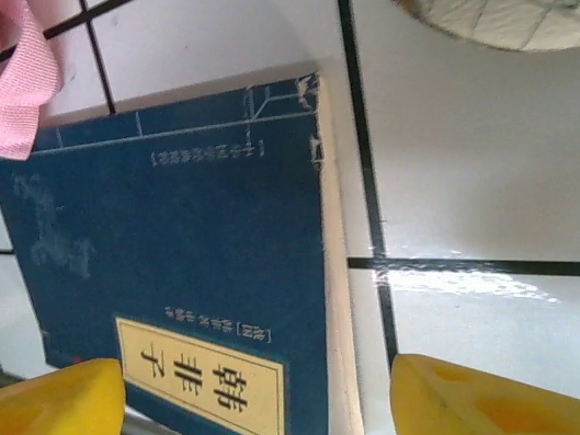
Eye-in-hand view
With depth held fixed, what translation aligns the gripper with the bag at <6, 95>?
A. right 9.7 centimetres, then down 4.0 centimetres
B. left 9.7 centimetres, then up 4.0 centimetres
C. left 9.7 centimetres, then down 4.0 centimetres
D. right 9.7 centimetres, then up 4.0 centimetres
Answer: B
How far off are the gripper fingertips from the book at <181, 315>?
A. 9.0 centimetres
B. 2.6 centimetres
C. 4.8 centimetres
D. 16.7 centimetres
Answer: A
How much further along its pointing direction must the tool tip go to reach the level of the bag at <6, 95>?
A. 17.0 centimetres
B. 44.5 centimetres
C. 27.5 centimetres
D. 10.5 centimetres
Answer: D
